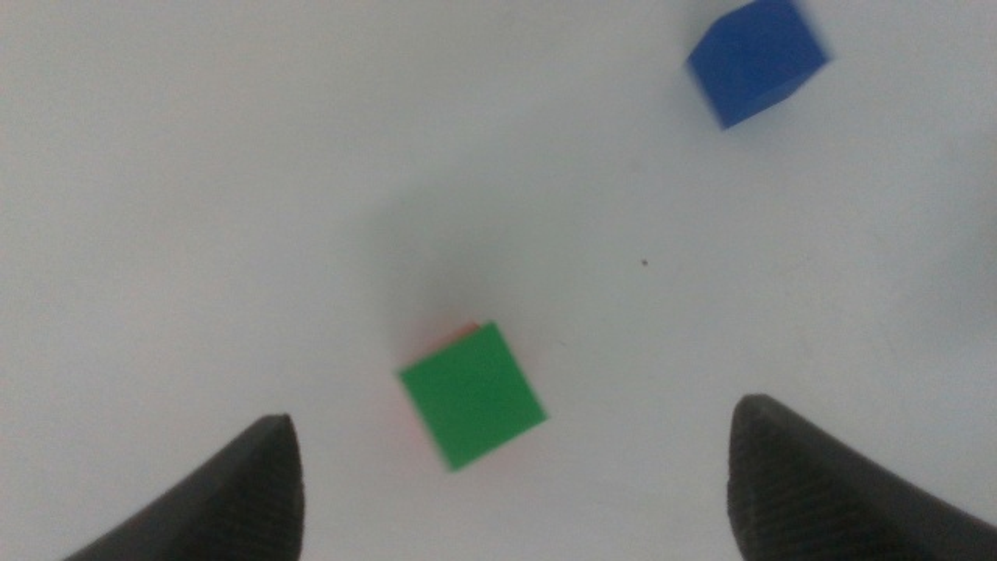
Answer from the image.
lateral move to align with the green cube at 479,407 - 1.3 centimetres to the left.
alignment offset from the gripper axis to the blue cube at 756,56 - 14.5 centimetres to the right, then 4.0 centimetres up.
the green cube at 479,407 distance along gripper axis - 15.4 centimetres.
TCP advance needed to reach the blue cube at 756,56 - 32.5 centimetres.
